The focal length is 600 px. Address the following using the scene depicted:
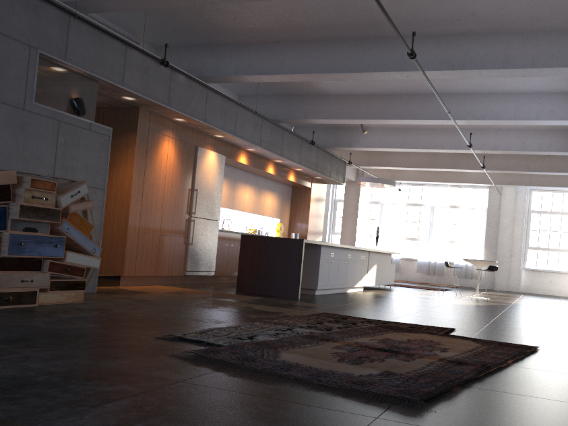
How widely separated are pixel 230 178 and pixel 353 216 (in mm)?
8586

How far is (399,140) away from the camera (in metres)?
14.5

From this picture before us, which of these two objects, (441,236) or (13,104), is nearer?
(13,104)

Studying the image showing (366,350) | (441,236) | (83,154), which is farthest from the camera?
(441,236)

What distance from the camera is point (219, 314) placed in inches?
256

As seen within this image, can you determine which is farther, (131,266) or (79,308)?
(131,266)

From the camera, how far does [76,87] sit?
7.59 meters

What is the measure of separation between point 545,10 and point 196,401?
21.7 feet

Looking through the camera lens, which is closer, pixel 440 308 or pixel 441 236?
pixel 440 308

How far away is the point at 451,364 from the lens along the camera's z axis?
4.20m

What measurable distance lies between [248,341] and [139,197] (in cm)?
524

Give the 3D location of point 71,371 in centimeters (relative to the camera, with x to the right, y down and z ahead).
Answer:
(-115, 86, 330)

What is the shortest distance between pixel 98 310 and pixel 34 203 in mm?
1206

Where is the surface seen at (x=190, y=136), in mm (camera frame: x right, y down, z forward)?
(-1605, -1312, 10508)

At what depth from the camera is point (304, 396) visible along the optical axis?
3102 millimetres

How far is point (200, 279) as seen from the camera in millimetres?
11132

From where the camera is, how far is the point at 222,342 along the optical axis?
4.54 m

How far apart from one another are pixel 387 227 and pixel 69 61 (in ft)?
56.4

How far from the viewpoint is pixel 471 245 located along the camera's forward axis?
2151cm

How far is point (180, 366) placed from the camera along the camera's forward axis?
3633 mm

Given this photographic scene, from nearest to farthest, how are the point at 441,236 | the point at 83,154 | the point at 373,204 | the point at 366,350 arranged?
the point at 366,350
the point at 83,154
the point at 441,236
the point at 373,204

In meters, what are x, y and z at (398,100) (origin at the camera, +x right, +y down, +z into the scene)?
(2.22, -2.18, 11.56)

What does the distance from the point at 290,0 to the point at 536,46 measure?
3.32 meters
